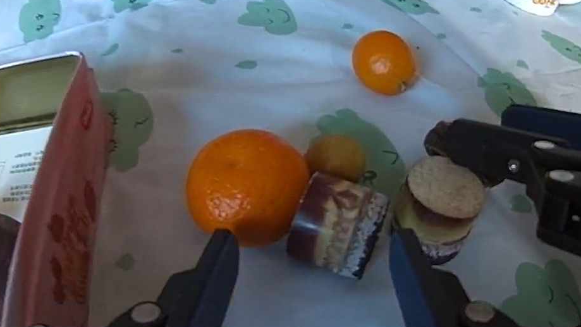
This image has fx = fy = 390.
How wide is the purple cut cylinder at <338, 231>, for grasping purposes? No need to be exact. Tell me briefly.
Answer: Roughly 3 cm.
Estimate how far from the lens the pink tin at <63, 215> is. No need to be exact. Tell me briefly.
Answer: Around 12 cm.
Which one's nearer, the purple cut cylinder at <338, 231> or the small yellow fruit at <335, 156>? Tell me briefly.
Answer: Going with the purple cut cylinder.
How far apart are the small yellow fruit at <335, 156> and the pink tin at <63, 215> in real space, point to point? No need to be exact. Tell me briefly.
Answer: Close to 11 cm.
